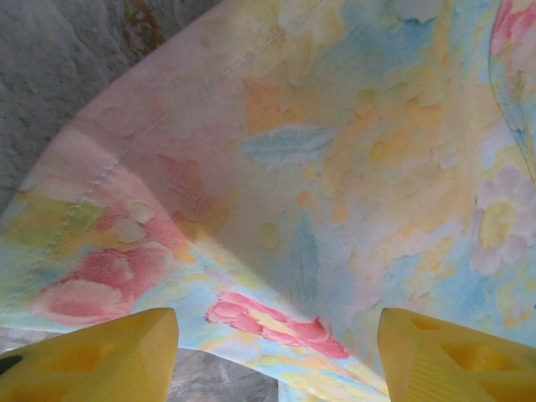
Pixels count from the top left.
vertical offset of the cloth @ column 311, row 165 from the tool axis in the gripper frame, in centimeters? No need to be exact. 4 cm up
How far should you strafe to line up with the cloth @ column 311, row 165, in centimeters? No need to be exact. 1 cm to the right
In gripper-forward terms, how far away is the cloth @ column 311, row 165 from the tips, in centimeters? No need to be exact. 3 cm
